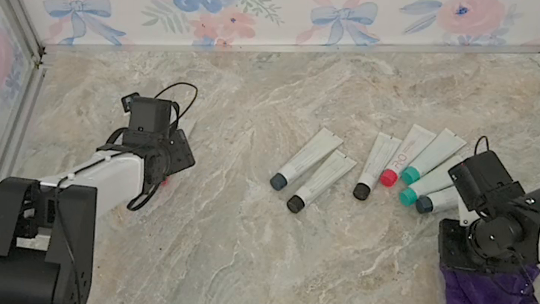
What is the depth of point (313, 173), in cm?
101.4
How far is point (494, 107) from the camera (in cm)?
113.3
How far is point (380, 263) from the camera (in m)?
0.924
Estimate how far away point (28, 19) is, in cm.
119.4
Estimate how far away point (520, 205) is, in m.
0.613
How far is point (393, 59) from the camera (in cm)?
122.0
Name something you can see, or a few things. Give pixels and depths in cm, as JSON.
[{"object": "white tube black cap", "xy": [363, 188], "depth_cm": 98.7}, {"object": "white toothpaste tube", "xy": [446, 141], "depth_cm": 107.1}, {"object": "white tube", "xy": [326, 142], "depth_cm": 107.5}, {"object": "white tube dark cap", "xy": [339, 165], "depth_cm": 103.5}]
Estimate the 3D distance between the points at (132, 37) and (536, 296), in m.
0.942
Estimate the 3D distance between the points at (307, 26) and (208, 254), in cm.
54.9
